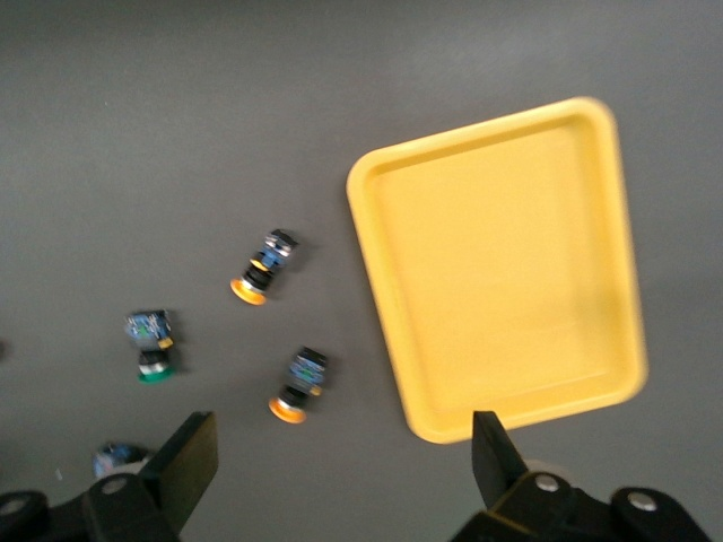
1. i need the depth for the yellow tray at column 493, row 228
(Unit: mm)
Estimated at 471mm.
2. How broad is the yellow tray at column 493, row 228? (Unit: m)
I'd say 0.272m.
